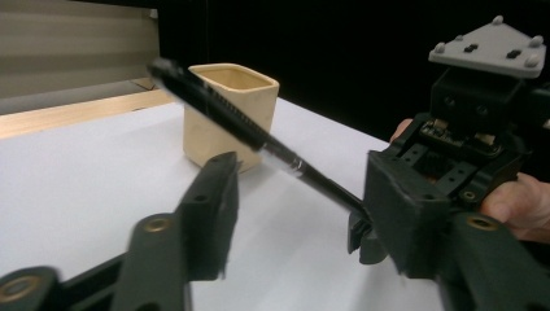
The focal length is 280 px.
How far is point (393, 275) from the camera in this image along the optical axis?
0.257 meters

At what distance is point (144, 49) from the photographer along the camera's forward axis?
1516 mm

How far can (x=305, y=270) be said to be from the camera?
0.790 ft

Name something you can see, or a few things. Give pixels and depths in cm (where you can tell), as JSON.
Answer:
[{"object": "cup", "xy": [206, 140], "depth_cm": 30.1}, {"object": "pen", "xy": [260, 139]}]

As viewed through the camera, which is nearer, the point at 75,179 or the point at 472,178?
the point at 472,178

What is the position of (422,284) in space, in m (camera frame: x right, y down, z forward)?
(0.134, 0.117, 0.255)

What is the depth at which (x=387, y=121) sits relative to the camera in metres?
0.975

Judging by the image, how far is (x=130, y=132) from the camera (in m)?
0.363

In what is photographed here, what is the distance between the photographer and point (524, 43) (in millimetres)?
161

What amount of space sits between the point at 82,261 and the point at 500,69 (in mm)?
297

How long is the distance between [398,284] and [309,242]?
0.282 feet

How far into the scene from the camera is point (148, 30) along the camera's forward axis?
1493mm

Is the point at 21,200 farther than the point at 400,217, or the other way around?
the point at 21,200

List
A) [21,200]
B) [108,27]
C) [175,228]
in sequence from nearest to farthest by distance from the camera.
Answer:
[175,228], [21,200], [108,27]

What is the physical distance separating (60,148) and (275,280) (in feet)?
0.893

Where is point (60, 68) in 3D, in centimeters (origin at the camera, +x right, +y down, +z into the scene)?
(-95.6, -39.1, 124.0)

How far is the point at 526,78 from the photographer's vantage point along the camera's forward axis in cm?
16.0

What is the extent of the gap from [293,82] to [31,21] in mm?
1059
